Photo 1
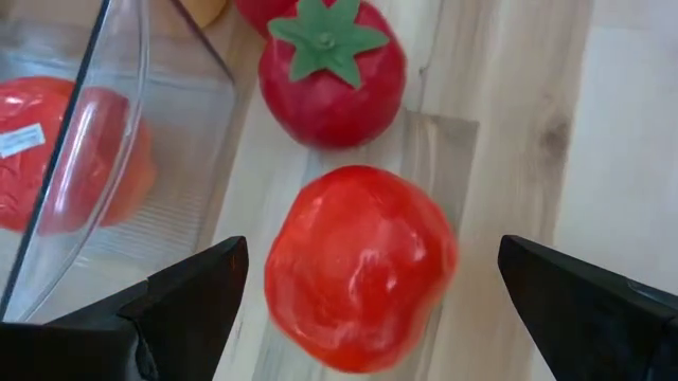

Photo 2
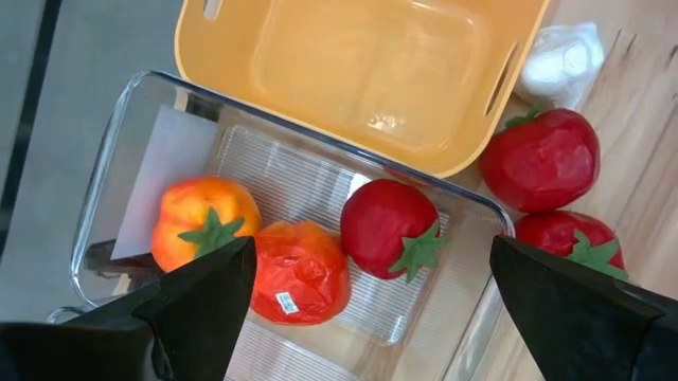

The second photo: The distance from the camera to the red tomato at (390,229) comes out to 21.0 cm.
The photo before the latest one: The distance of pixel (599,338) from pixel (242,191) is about 17.2 cm.
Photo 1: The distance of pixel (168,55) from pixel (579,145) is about 24.6 cm.
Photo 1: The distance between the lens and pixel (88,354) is 4.9 cm.
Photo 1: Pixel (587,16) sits 17.7 cm from the camera.
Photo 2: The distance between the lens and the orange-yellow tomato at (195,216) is 22.9 cm.
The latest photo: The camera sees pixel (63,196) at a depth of 135.5 cm.
